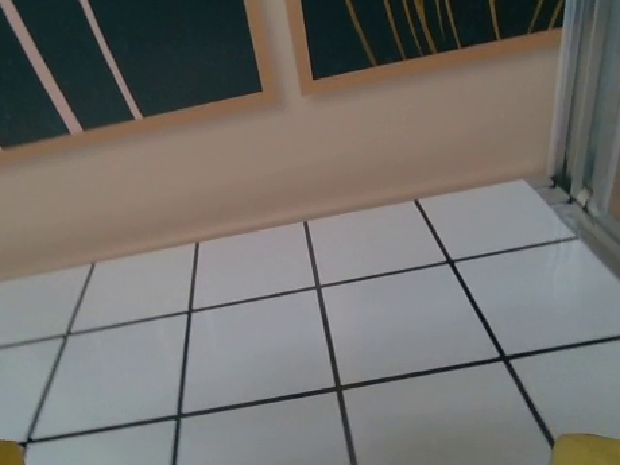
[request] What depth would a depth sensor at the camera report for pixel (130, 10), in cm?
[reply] From the viewpoint of this photo, pixel (130, 10) is 41.1 centimetres away.
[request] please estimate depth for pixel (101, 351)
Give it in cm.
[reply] The camera's distance to pixel (101, 351) comes out to 37.8 centimetres.
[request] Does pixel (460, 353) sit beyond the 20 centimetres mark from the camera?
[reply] yes
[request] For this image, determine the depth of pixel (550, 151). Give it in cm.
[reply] The z-distance from the camera to pixel (550, 151) is 51.8 centimetres.
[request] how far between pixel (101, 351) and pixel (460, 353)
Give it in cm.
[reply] Pixel (460, 353) lies at a distance from pixel (101, 351) of about 25.1 centimetres.
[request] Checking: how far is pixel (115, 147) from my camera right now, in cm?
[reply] The estimated depth of pixel (115, 147) from the camera is 46.2 centimetres.
